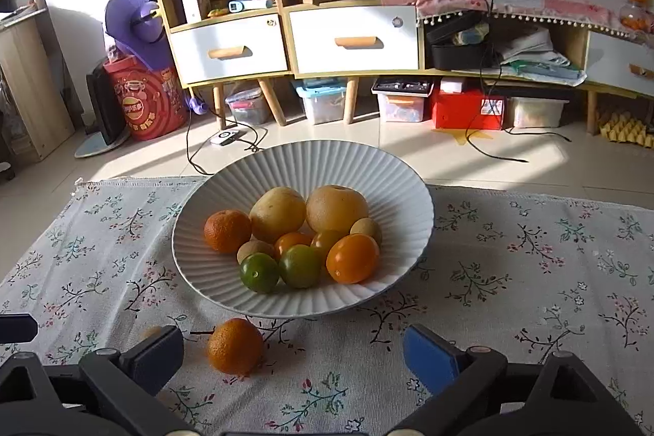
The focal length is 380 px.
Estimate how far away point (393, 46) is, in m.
0.946
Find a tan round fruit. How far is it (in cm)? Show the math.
Location: (334, 207)
Opposite edges: (306, 208), (367, 210)
Size in pixels = √((367 − 306)² + (210 − 208)²) = 61 px
Actual size ≈ 4.6 cm
Depth = focal length × actual size ÷ size in pixels = 380 × 4.6 ÷ 61 = 28.7 cm
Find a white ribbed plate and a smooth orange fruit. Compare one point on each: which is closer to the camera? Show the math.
White ribbed plate: pixel (399, 200), depth ≈ 30.2 cm
Smooth orange fruit: pixel (235, 342), depth ≈ 22.4 cm
Depths: 22.4 < 30.2
Answer: smooth orange fruit
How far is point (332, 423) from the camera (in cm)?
20.2
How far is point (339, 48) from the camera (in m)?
0.980
